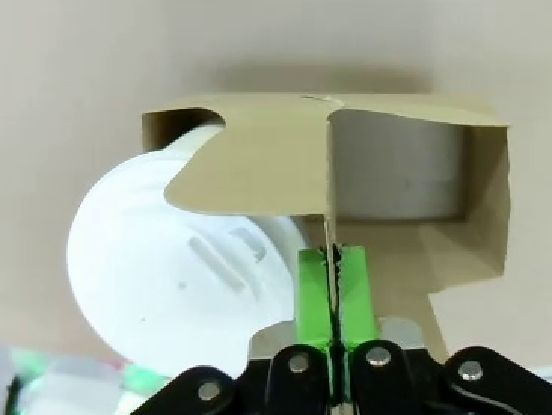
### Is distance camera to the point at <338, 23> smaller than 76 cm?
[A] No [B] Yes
[B] Yes

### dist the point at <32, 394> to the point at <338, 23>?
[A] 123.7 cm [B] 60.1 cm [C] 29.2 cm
[B] 60.1 cm

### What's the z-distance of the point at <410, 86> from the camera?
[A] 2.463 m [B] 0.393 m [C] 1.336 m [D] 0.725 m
[B] 0.393 m

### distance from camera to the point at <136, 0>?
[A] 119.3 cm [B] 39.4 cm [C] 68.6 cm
[B] 39.4 cm

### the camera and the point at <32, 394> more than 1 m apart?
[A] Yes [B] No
[B] No

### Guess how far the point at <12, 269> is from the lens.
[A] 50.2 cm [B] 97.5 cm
[A] 50.2 cm

